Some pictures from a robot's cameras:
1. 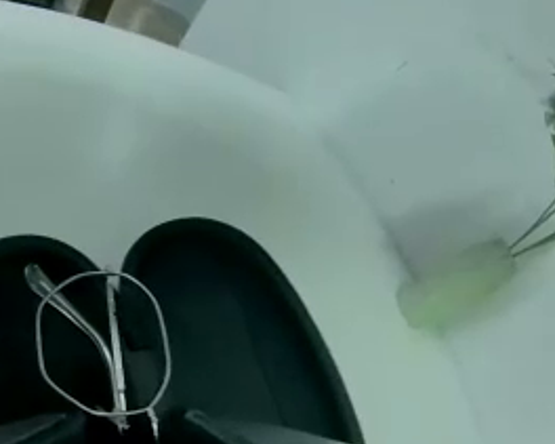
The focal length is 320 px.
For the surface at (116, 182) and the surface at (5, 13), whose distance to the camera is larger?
The surface at (5, 13)
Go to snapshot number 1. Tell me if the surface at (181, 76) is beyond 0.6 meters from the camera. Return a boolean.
False
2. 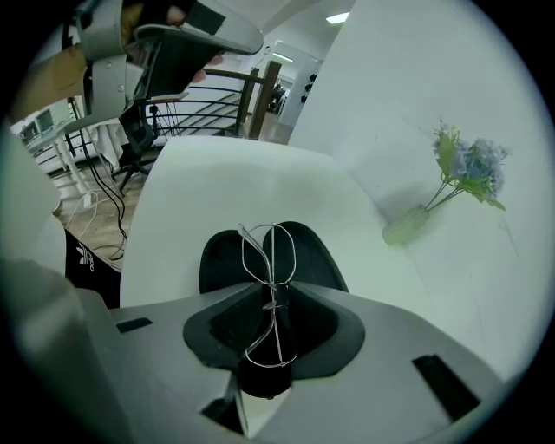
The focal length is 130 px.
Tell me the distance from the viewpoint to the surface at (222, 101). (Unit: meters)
1.503 meters
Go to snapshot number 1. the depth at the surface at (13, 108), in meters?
0.154 meters
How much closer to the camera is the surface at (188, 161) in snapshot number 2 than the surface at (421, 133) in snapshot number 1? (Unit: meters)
0.225 meters
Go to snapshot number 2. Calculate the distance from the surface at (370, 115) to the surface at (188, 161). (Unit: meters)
0.580 meters
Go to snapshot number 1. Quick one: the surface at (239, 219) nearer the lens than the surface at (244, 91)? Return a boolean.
True
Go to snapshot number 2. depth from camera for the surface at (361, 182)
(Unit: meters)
0.419 meters
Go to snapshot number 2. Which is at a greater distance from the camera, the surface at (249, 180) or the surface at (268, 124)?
The surface at (268, 124)
